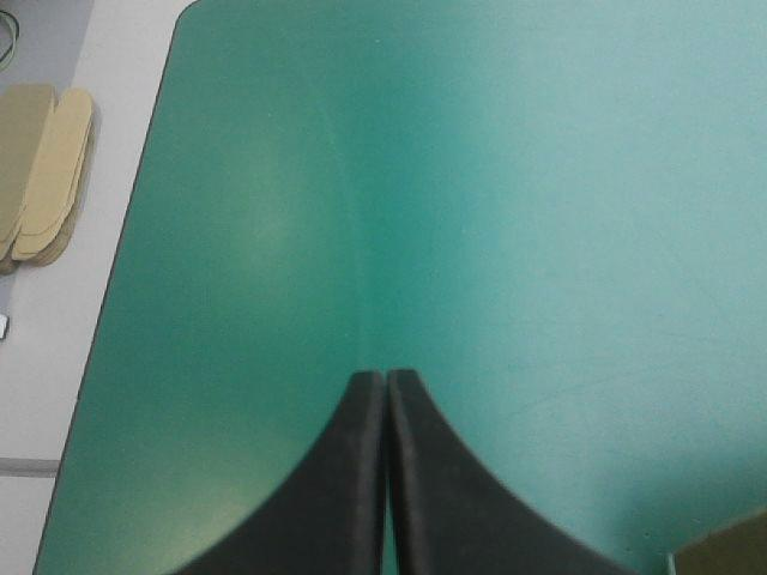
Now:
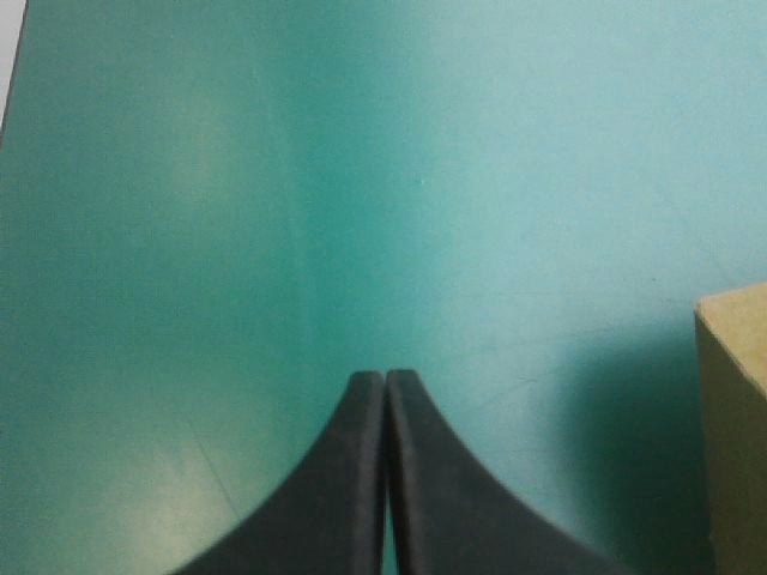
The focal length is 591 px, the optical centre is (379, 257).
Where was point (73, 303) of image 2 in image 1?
[177, 318]
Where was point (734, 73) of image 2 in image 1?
[730, 148]
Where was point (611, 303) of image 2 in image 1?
[623, 334]
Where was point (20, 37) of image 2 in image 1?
[151, 113]
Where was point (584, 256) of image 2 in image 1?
[599, 294]
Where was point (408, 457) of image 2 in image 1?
on the gripper
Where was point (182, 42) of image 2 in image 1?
[275, 119]
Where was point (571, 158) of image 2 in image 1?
[589, 214]
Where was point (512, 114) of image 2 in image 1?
[540, 177]
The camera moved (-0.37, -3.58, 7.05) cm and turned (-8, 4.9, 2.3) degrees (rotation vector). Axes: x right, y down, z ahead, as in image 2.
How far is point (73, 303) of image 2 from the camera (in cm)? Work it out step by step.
In image 1: (177, 318)
Lens distortion: small
Without the rotation = (177, 318) rotated by (8, -4.9, -2.3) degrees = (121, 245)
Parallax in y = 245 - 303 = -58 px
Pixels from centre = 245 - 257 = -12 px
Depth = (focal length · move down - pixels from centre · move ahead) / parallax = (591 · (-3.58) - (-12) · 7.05) / (-58) = (-2115.78 - (-84.6)) / (-58) = -2031.18 / (-58) = 35.0 cm
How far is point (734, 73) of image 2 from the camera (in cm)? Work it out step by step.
In image 1: (730, 148)
Lens distortion: small
Without the rotation = (730, 148) rotated by (8, -4.9, -2.3) degrees = (670, 54)
Parallax in x = 670 - 734 = -64 px
Pixels from centre = 670 - 379 = 291 px
Depth = (focal length · move right - pixels from centre · move ahead) / parallax = (591 · (-0.37) - 291 · 7.05) / (-64) = (-218.67 - 2051.55) / (-64) = -2270.22 / (-64) = 35.5 cm
